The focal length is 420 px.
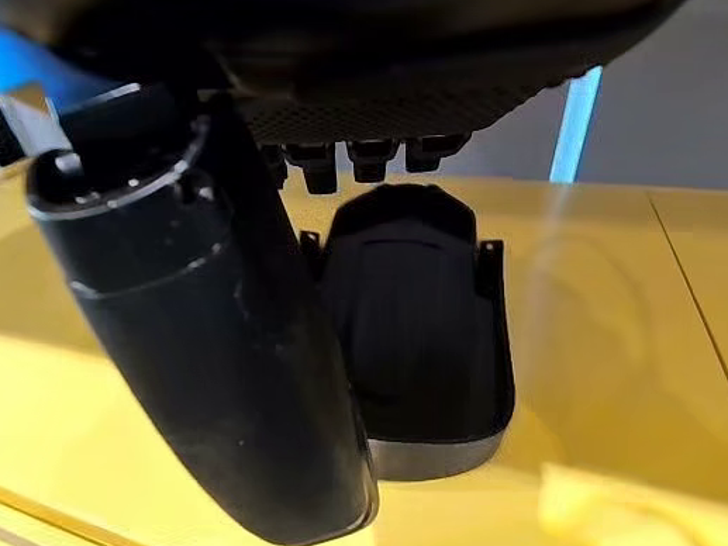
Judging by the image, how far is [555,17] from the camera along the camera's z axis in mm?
49

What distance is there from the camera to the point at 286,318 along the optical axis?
6.1cm

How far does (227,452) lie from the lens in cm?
6.5

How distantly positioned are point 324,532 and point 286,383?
1.57 inches

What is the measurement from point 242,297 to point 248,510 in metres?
0.044

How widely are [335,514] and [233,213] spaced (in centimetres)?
6.2

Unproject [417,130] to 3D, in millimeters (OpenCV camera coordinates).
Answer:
(9, -26, 78)

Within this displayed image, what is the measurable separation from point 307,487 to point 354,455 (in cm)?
1.1

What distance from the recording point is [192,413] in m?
0.060

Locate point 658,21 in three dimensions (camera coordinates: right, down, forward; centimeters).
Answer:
(3.4, -2.9, 5.3)

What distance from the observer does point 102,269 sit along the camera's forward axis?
0.158 feet

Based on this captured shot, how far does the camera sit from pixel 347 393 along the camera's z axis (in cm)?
7.7

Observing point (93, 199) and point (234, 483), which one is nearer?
point (93, 199)

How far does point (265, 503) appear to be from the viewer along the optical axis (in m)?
0.072

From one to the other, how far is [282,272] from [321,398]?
0.023 meters

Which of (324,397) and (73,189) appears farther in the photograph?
(324,397)

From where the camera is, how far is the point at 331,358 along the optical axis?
0.233 ft

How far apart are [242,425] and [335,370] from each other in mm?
18

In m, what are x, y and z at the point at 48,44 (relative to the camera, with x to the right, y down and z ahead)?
(-0.035, -0.025, 0.045)

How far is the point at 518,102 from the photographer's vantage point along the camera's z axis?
6.7cm
